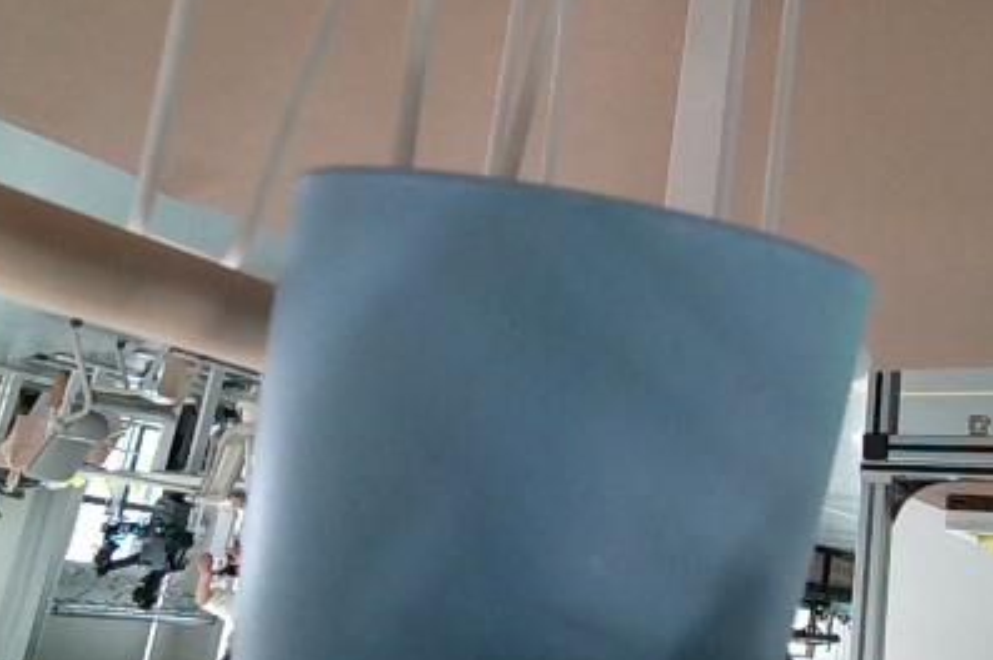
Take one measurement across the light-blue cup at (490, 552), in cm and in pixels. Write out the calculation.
True size ≈ 6.5 cm
Endpoints: (248, 522), (801, 591)
Size in pixels = √((801 - 248)² + (591 - 522)²) = 557 px
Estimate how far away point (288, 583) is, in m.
0.10
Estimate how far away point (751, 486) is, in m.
0.10
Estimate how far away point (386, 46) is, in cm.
39.4
